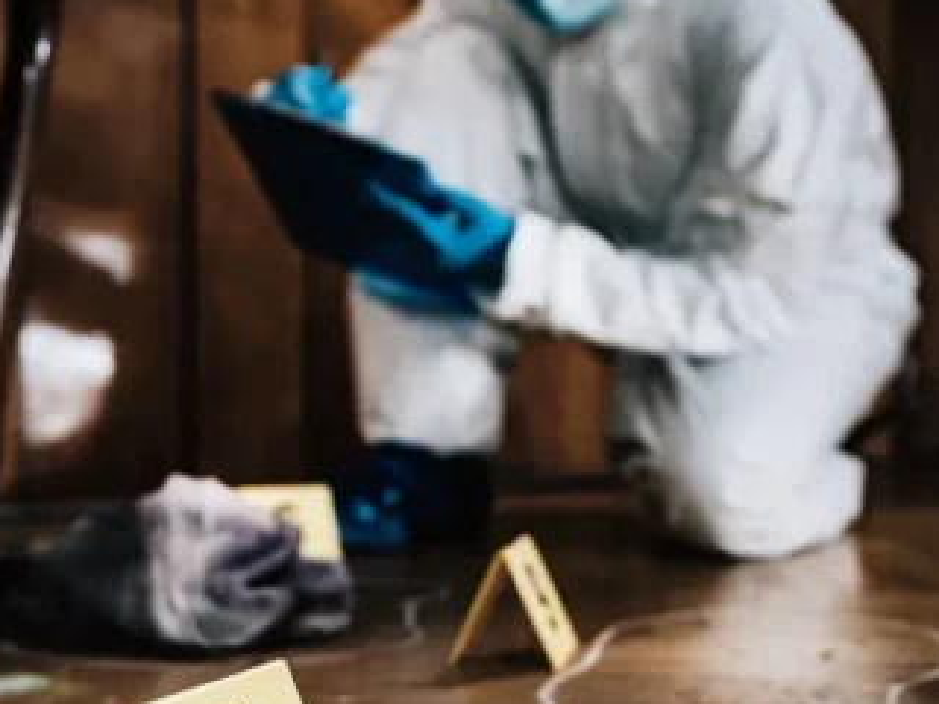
What depth does the camera see the blue clipboard at [318, 174] at?
Answer: 272 cm
Which one's further back, point [779, 379] or point [315, 406]?
Answer: Point [315, 406]
What's the as-the-crow-flies distance from the blue clipboard at [318, 174] to point [779, 379]?
Answer: 55 cm
Depth of point [57, 233] from the viewer?
Answer: 303 cm
How far is point [57, 233] located from point [802, 92]?
Answer: 88 cm
What's the depth to point [802, 92]?
Answer: 271 cm
